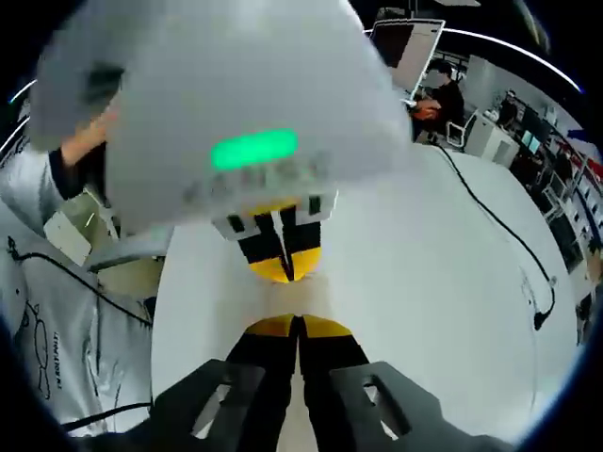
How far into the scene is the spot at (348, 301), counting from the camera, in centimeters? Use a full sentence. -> The picture puts the spot at (348, 301) at a depth of 18.6 centimetres.
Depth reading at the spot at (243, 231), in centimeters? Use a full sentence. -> The spot at (243, 231) is at a depth of 10.9 centimetres.
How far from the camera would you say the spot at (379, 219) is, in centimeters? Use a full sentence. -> The estimated depth of the spot at (379, 219) from the camera is 25.7 centimetres.
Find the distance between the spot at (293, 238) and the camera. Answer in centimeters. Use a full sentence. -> From the lens, the spot at (293, 238) is about 12.3 centimetres away.
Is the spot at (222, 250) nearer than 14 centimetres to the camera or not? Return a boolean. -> False
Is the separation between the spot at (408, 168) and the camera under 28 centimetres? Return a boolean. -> False
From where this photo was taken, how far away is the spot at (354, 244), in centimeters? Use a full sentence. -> The spot at (354, 244) has a depth from the camera of 23.1 centimetres.
